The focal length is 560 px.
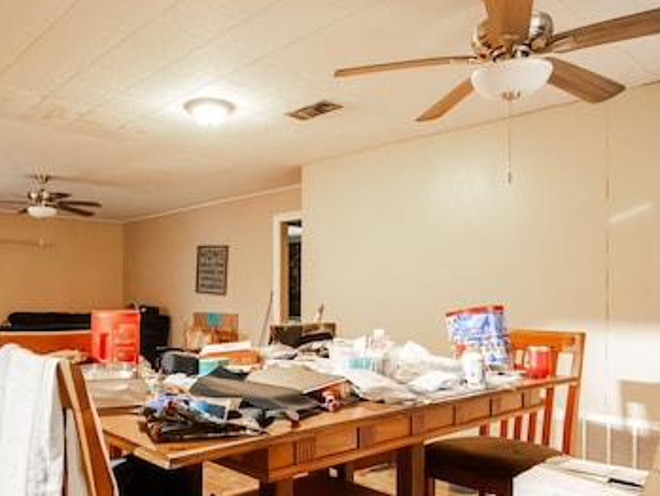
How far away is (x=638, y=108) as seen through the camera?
11.2 ft

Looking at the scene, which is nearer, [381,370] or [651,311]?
[381,370]

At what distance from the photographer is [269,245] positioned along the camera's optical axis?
19.6 feet

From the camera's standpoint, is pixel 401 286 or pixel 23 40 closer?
pixel 23 40

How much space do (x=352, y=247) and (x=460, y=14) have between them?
2.39 m

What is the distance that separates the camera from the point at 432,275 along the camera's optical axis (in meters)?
4.17

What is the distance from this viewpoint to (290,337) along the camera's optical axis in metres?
3.02

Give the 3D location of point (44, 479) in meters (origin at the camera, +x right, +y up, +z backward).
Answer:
(-0.60, -0.48, -1.06)

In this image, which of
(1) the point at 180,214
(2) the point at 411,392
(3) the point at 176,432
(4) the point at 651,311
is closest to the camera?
(3) the point at 176,432

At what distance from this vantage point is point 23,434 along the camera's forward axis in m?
1.11

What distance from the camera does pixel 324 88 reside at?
10.4ft

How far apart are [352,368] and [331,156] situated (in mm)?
3114

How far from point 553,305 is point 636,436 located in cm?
82

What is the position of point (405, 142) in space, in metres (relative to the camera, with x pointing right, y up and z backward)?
(0.52, 0.76, -4.35)

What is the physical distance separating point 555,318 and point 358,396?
235 centimetres

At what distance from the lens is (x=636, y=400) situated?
3.34 m

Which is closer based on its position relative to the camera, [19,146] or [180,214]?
[19,146]

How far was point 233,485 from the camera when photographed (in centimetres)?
332

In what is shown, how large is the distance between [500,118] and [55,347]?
9.95 ft

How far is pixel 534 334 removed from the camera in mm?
2819

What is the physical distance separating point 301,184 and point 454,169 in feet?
5.60

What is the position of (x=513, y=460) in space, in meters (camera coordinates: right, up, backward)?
(0.64, -0.77, -2.09)

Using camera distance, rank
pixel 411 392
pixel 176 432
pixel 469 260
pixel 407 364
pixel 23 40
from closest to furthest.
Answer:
pixel 176 432
pixel 411 392
pixel 407 364
pixel 23 40
pixel 469 260
